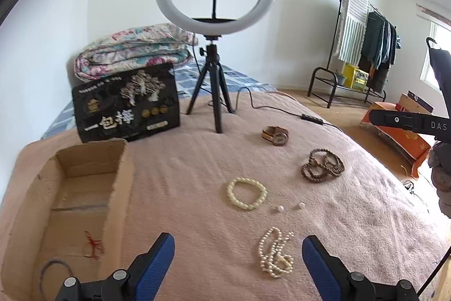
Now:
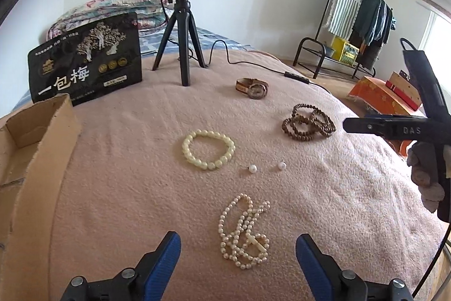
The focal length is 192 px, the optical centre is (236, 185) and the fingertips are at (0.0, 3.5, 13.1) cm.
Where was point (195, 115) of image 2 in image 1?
[232, 163]
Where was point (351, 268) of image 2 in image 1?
[358, 271]
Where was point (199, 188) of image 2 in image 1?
[243, 223]
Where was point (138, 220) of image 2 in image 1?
[200, 246]
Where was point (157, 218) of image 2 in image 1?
[214, 245]
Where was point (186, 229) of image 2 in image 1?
[236, 252]
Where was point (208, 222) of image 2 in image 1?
[251, 247]
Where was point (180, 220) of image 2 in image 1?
[232, 246]
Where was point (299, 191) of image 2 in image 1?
[314, 223]
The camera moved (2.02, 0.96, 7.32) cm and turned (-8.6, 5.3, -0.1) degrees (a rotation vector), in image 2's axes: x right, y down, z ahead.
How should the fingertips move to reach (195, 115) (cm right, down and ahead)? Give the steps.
Match in image 1: (232, 163)
Lens distortion: too large to triangulate
Depth: about 24.7 cm
Right of the camera: about -5.6 cm
Down from the camera: about -9.6 cm
Offset = (right, down, depth) - fingertips = (-5.6, -9.6, 24.7) - (0.0, 3.5, 13.1) = (-5.6, -13.1, 11.6) cm
Between the fingers? no
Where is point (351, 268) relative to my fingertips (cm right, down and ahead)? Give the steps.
Match in image 1: (358, 271)
Lens distortion: too large to triangulate
Depth: about 14.9 cm
Right of the camera: about 11.2 cm
Down from the camera: about 8.0 cm
Offset = (right, down, depth) - fingertips = (11.2, 8.0, 14.9) - (0.0, 3.5, 13.1) = (11.2, 4.5, 1.8) cm
Between the fingers? no
